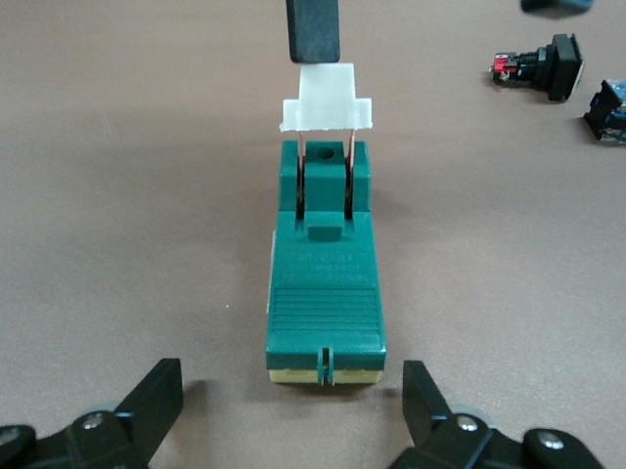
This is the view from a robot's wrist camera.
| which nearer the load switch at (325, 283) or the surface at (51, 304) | the load switch at (325, 283) |
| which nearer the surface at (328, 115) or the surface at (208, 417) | the surface at (208, 417) |
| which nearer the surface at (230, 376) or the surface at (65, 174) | the surface at (230, 376) |
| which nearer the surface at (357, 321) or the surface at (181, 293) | the surface at (357, 321) |
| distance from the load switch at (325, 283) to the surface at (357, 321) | 20 mm |
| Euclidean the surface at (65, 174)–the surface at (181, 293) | 129 mm |
